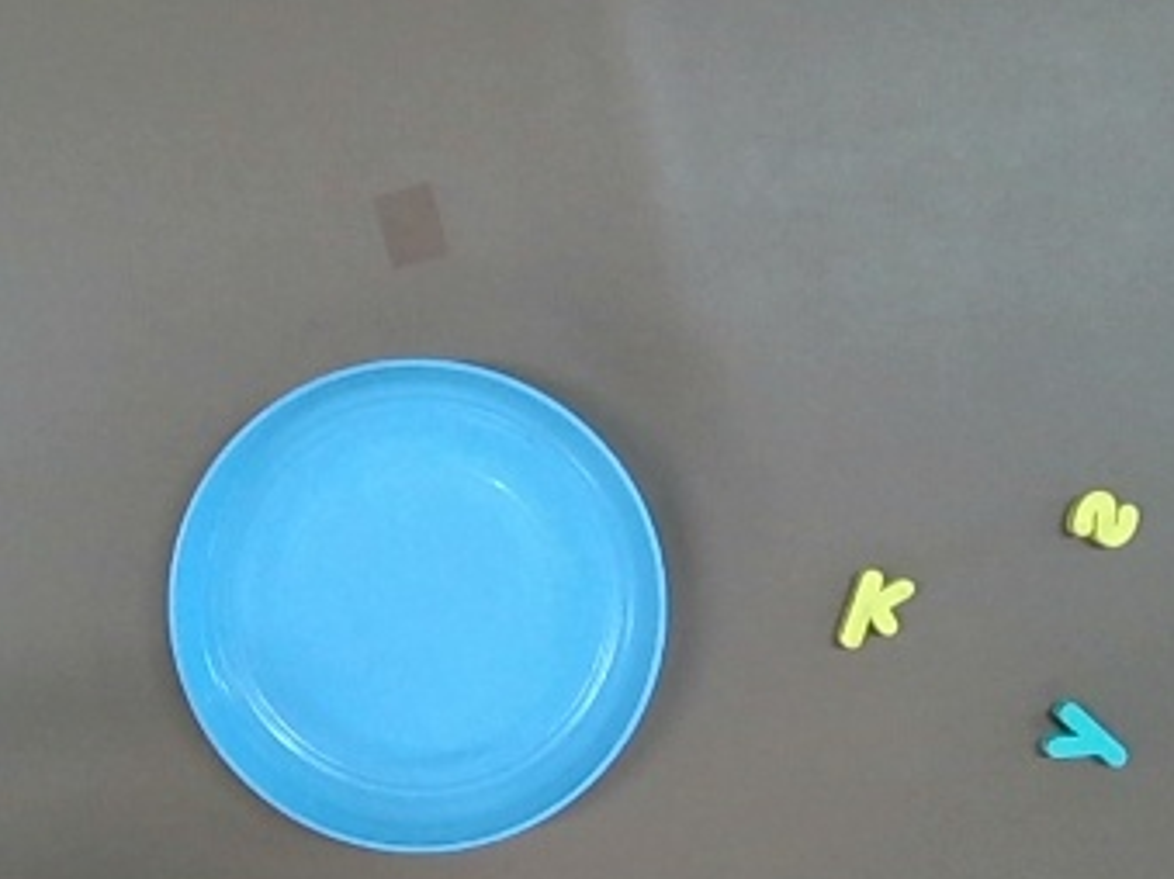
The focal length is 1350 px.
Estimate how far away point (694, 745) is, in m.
0.56
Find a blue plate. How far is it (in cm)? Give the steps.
Pixel: (420, 600)
Endpoints: (171, 605), (666, 605)
Size in pixels = 666 − 171 = 495 px
Physical size ≈ 19.7 cm
Distance from the camera = focal length × physical size ÷ size in pixels = 1350 × 19.7 ÷ 495 = 53.7 cm
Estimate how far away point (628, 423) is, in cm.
54.6
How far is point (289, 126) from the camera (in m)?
0.54
